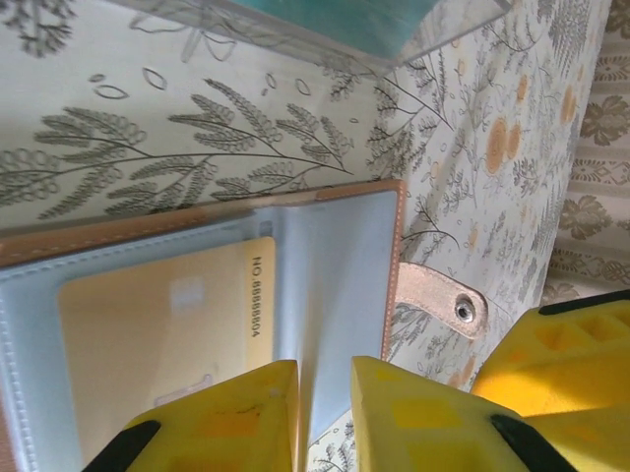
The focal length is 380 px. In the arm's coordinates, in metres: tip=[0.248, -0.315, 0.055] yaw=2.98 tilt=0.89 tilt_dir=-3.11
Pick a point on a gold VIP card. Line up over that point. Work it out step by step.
Gold VIP card: pixel (158, 331)
Going straight down, the gripper lands at: (250, 337)
Error right in the picture ≈ -0.026 m
Error up in the picture ≈ 0.014 m
Picture right, in the arm's axes = (cos(yaw), sin(yaw)) = (cos(2.98), sin(2.98)) = (-0.987, 0.161)
Picture up, in the arm's axes = (-sin(yaw), cos(yaw)) = (-0.161, -0.987)
Move = error right * picture right + error up * picture up = -0.026 * (-0.987, 0.161) + 0.014 * (-0.161, -0.987) = (0.023, -0.018) m
New position = tip + move = (0.248, -0.315) + (0.023, -0.018) = (0.271, -0.333) m
Length of the move = sqrt(0.023^2 + (-0.018)^2) = 0.029 m
Already lined up (within 0.02 m)? 0.029 >= 0.02, so no
